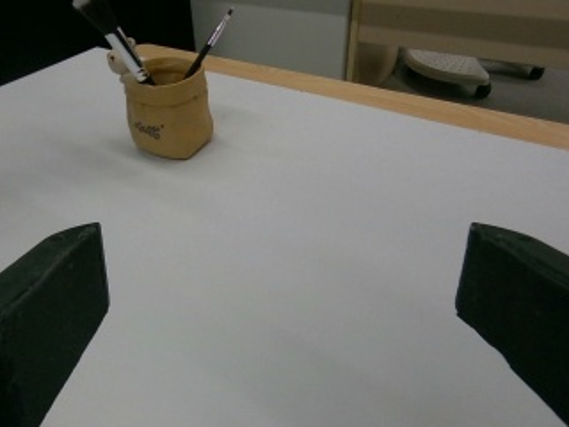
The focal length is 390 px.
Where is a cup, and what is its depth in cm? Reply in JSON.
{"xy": [169, 120], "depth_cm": 34.9}
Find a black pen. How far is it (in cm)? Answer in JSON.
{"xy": [223, 24], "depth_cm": 34.9}
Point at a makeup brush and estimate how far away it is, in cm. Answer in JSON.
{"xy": [104, 22], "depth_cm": 30.4}
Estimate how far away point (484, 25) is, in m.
1.19
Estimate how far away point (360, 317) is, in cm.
23.5
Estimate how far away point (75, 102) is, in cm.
50.4
